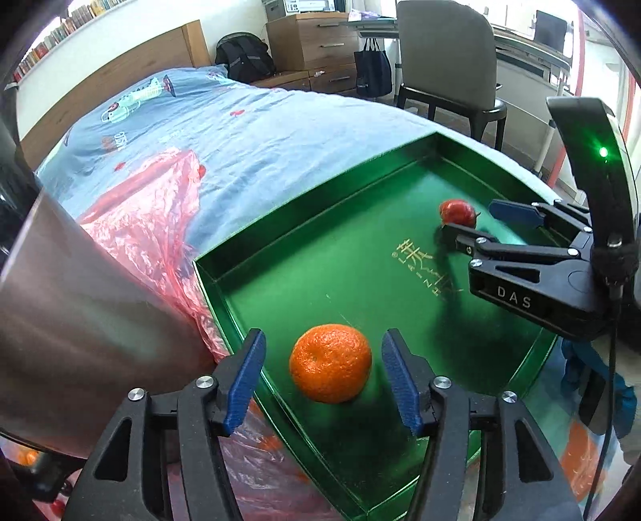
What's the camera-distance offset of the green metal tray at [321, 209] beyond the apple at [457, 211], in cm? Answer in a sentence. Answer: Taking the apple at [457, 211] as the reference, the green metal tray at [321, 209] is farther away by 5.6 cm.
How far is the red plastic bag at [152, 225] to the green metal tray at [321, 209], in cm? Answer in a sentence. Answer: In the real scene, the red plastic bag at [152, 225] and the green metal tray at [321, 209] are separated by 20.3 cm, point to point.
Measure the orange mandarin at [331, 363] to the apple at [457, 211], straight line. [cm] Answer in a sentence. Answer: A string stretched from the orange mandarin at [331, 363] to the apple at [457, 211] would measure 15.3 cm.
